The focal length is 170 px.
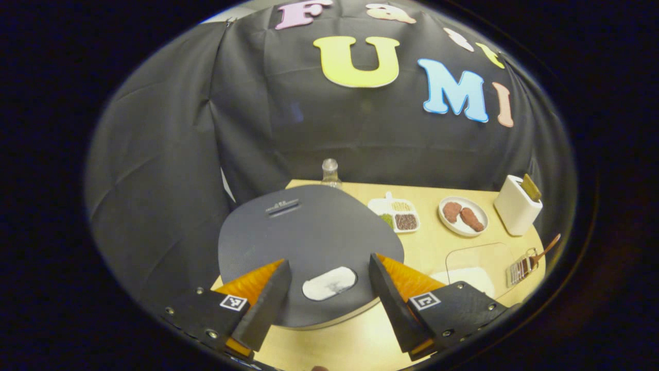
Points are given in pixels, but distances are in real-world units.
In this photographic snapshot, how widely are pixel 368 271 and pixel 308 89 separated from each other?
2.285 ft

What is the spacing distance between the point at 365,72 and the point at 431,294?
2.414ft

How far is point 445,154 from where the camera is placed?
0.616 m

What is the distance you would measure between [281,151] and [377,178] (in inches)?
18.57

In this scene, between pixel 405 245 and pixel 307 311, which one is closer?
pixel 307 311

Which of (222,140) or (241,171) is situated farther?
(241,171)

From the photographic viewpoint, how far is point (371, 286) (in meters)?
0.125

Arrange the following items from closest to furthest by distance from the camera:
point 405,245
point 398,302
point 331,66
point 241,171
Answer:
1. point 398,302
2. point 405,245
3. point 331,66
4. point 241,171

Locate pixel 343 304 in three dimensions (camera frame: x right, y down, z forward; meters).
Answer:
(0.011, 0.117, 0.111)

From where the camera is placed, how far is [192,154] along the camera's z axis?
1.720 feet

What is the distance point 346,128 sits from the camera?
0.633 meters

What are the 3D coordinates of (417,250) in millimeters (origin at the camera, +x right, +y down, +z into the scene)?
(241, 196, 384)

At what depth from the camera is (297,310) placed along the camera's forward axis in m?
0.105

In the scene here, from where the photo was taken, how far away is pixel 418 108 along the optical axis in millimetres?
535

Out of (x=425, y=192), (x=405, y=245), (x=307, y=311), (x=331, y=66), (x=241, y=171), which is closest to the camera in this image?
(x=307, y=311)

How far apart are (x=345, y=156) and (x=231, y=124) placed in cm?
58.5

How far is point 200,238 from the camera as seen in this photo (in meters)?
0.561

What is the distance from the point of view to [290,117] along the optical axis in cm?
62.5

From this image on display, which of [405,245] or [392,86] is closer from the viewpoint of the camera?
[405,245]

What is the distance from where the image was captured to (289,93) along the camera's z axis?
563 millimetres

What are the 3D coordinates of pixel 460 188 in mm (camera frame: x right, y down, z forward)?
(714, 3, 704)

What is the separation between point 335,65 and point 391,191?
2.157ft

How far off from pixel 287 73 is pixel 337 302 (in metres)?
0.796
